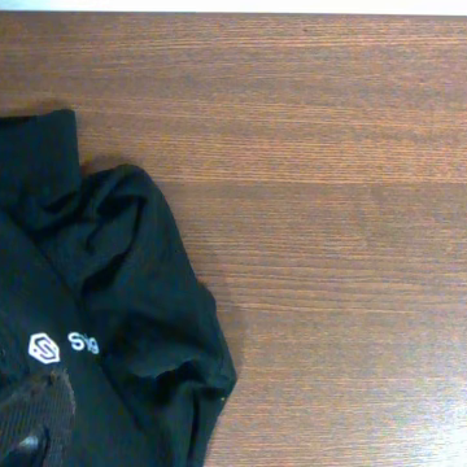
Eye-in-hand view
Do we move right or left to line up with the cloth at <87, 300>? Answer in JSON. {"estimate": "left"}
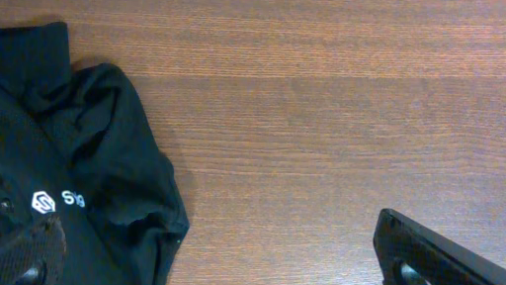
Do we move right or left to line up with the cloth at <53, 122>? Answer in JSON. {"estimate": "left"}
